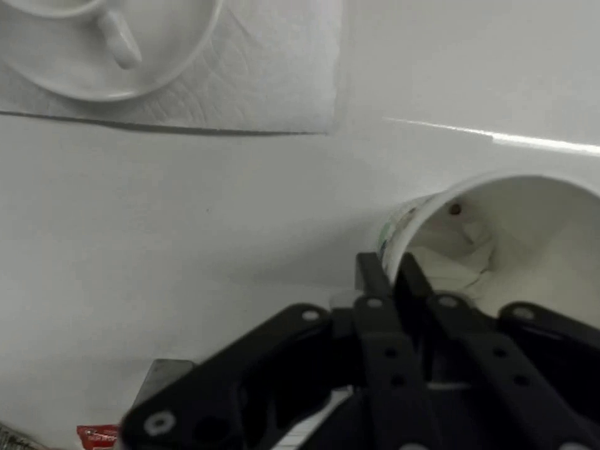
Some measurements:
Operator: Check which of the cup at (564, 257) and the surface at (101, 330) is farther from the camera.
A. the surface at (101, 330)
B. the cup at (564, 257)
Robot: A
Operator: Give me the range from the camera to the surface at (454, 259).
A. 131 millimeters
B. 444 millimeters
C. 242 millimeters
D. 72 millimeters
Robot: C
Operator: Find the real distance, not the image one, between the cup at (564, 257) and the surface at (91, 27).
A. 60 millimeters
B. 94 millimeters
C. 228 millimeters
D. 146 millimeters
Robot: C
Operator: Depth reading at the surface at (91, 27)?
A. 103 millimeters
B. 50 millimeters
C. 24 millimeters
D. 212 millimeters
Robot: D
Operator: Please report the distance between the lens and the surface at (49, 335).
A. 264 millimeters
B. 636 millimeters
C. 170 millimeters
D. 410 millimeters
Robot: A
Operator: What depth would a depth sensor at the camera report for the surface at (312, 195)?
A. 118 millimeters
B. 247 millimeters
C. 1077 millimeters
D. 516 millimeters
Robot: B
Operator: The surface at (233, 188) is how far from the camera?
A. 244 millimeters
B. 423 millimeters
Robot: A
